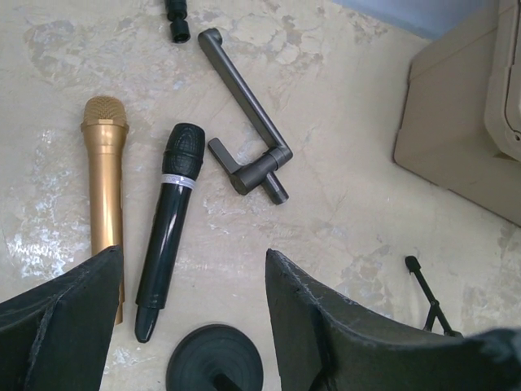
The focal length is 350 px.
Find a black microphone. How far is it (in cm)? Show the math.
Position in the image: (182, 162)
Opposite edges: (148, 340), (189, 124)
Span in pixels = sqrt((189 - 148)^2 + (340 - 124)^2) = 220 px
True span ≈ 23.2 cm
Distance from the camera = focal length * true span / span in pixels = 350 * 23.2 / 220 = 36.9 cm
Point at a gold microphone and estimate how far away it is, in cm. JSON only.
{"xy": [102, 126], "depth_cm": 35.1}
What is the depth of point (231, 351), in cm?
38.1
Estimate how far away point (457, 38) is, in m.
0.471
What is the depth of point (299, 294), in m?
0.094
